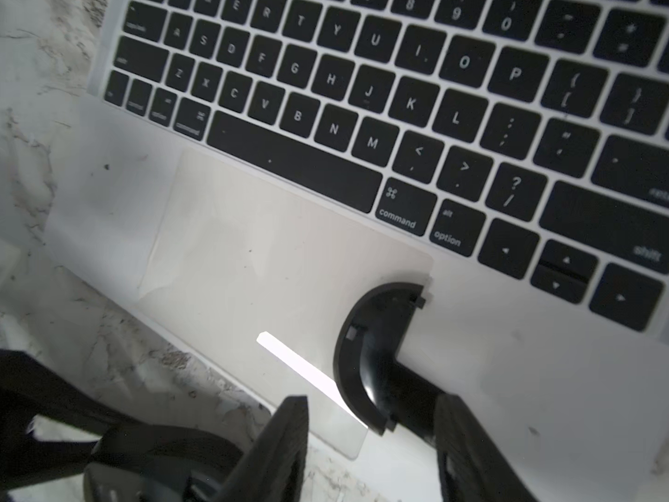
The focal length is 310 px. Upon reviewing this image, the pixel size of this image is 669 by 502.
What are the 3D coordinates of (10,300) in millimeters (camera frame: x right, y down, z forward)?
(-220, 31, 237)

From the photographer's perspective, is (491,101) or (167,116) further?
(167,116)

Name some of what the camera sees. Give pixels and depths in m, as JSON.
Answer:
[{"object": "trackpad", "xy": [254, 261], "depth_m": 0.150}, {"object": "laptop", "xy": [397, 84], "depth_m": 0.122}, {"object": "curved black cover", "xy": [369, 344], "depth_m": 0.124}]

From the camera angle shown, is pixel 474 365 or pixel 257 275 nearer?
pixel 474 365

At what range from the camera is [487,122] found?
0.108 meters

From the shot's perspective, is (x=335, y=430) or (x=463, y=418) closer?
(x=463, y=418)

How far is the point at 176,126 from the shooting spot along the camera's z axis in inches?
6.61

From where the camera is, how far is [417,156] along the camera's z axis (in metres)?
0.119

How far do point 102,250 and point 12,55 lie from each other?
0.164 metres

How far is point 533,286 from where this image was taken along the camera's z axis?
10.3cm

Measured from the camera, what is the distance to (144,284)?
175mm

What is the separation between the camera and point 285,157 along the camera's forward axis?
0.143m

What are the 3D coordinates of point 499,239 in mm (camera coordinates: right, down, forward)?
(60, -4, 107)

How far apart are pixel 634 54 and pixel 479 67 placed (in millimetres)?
48

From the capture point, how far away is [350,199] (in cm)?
13.0

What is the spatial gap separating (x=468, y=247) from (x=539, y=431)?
0.210ft

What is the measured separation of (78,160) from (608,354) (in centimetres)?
27.4

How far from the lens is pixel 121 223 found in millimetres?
183
